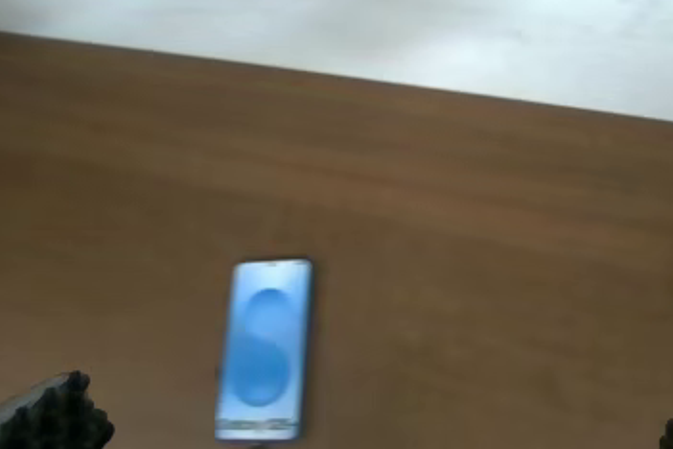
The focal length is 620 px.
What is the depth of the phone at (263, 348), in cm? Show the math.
Real size ≈ 15.5 cm
Edge pixels: (256, 441), (271, 261)
Size in the image = √((271 − 256)² + (441 − 261)²) = 181 px
Distance = focal length × real size ÷ size in the image = 620 × 15.5 ÷ 181 = 53.1 cm
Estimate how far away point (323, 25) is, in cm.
60.3
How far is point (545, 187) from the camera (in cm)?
57.6
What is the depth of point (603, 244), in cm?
54.3
